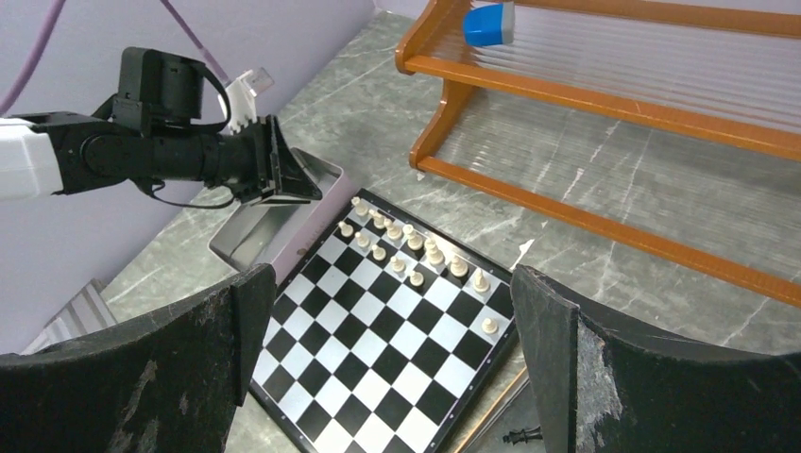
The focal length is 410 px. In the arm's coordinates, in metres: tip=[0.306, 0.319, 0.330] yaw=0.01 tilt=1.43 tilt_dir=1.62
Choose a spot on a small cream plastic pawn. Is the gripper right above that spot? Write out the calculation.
Small cream plastic pawn: at (479, 280)
Where the gripper would land: (488, 403)
Error right in the image ~ 0.004 m
Error up in the image ~ 0.122 m
Image right, in the arm's axes = (cos(yaw), sin(yaw)) = (cos(0.01), sin(0.01)) = (1.000, 0.010)
Image up, in the arm's axes = (-sin(yaw), cos(yaw)) = (-0.010, 1.000)
Move = error right * image right + error up * image up = 0.004 * (1.000, 0.010) + 0.122 * (-0.010, 1.000) = (0.003, 0.122) m
Goal = tip + move = (0.306, 0.319) + (0.003, 0.122) = (0.309, 0.441) m
Distance to move = sqrt(0.003**2 + 0.122**2) = 0.122 m
Lined up (within 0.02 m)? 0.122 >= 0.02, so no
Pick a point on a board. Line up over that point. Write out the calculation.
Board: at (379, 362)
Where the gripper would land: (488, 403)
Error right in the image ~ -0.113 m
Error up in the image ~ 0.042 m
Image right, in the arm's axes = (cos(yaw), sin(yaw)) = (cos(0.01), sin(0.01)) = (1.000, 0.010)
Image up, in the arm's axes = (-sin(yaw), cos(yaw)) = (-0.010, 1.000)
Move = error right * image right + error up * image up = -0.113 * (1.000, 0.010) + 0.042 * (-0.010, 1.000) = (-0.113, 0.041) m
Goal = tip + move = (0.306, 0.319) + (-0.113, 0.041) = (0.193, 0.360) m
Distance to move = sqrt((-0.113)**2 + 0.041**2) = 0.120 m
Already lined up (within 0.02 m)? 0.120 >= 0.02, so no
